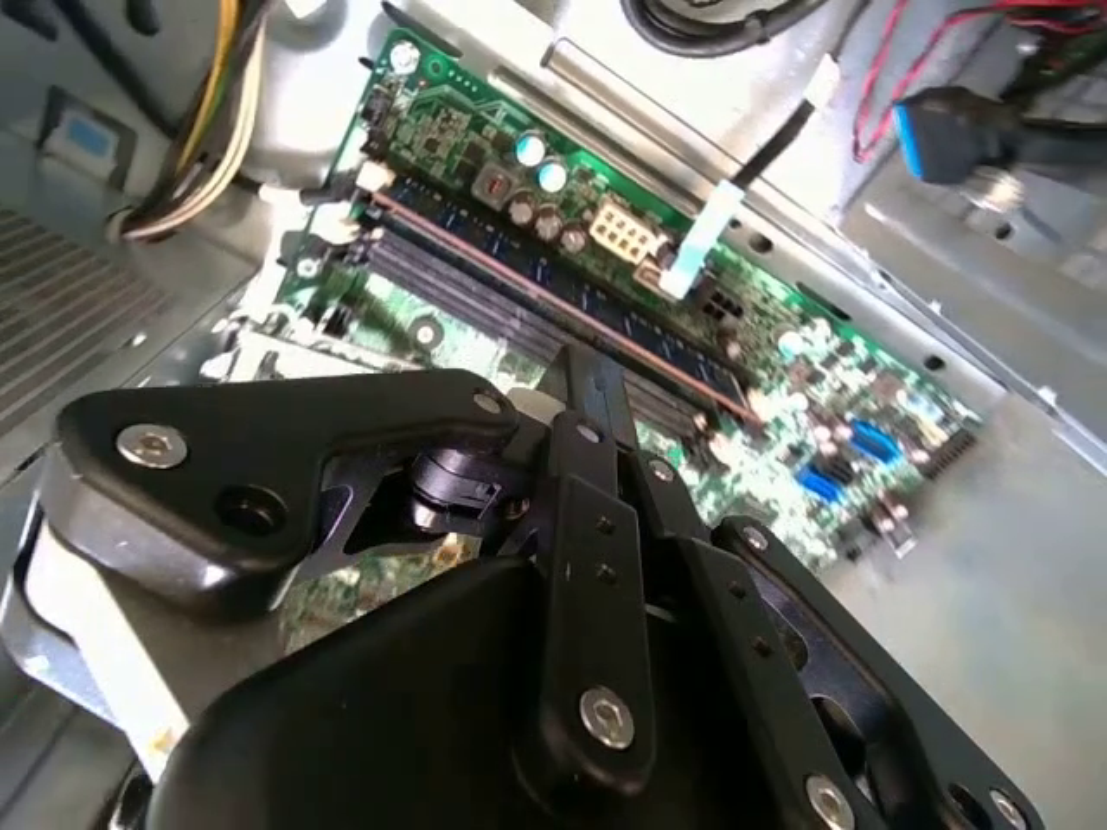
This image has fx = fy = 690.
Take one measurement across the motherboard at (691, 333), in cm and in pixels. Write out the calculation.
True size ≈ 24.3 cm
Edge pixels: (330, 177), (962, 451)
Size in the image = √((962 - 330)² + (451 - 177)²) = 689 px
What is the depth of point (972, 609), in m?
0.231
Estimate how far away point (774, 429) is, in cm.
25.8
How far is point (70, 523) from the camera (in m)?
0.066
